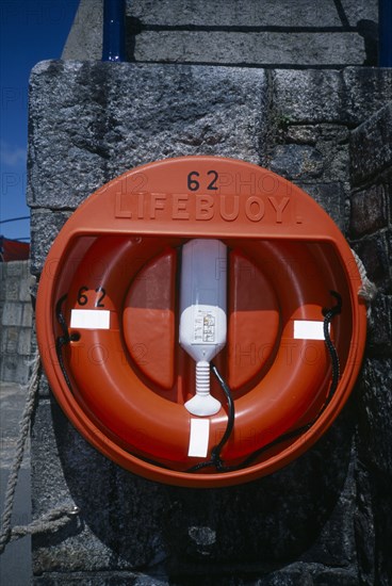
In this image, the depth of the orange lifebuoy housing is roughly 8 ft.
Seen from the camera, the white plastic light lies at a depth of 7 ft.
In this image, the depth of the white label tape at [199, 438] is roughly 7 ft.
The distance between the lens and the point at [229, 254] is 8 ft.
